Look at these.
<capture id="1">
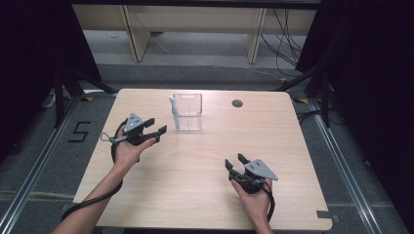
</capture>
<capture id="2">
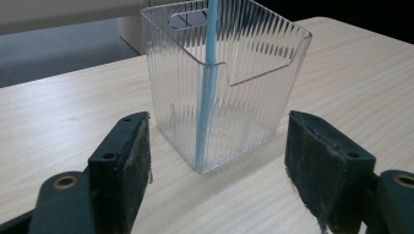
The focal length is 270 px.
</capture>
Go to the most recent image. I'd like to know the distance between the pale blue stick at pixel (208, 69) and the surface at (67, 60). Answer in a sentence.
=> As the crow flies, the pale blue stick at pixel (208, 69) to the surface at (67, 60) is 178.3cm.
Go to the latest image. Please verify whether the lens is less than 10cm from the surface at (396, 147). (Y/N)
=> N
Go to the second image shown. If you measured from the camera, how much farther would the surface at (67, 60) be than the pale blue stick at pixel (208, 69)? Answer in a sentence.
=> Depth-wise, the surface at (67, 60) exceeds the pale blue stick at pixel (208, 69) by 150.4cm.
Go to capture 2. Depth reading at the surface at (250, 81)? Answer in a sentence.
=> The z-distance from the camera to the surface at (250, 81) is 18.6cm.
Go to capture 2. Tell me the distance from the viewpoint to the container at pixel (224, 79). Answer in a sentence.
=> Seen from the camera, the container at pixel (224, 79) lies at a depth of 16.8cm.
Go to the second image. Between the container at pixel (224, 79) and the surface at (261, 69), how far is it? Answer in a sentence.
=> distance from the surface at (261, 69) to the container at pixel (224, 79) is roughly 10.1cm
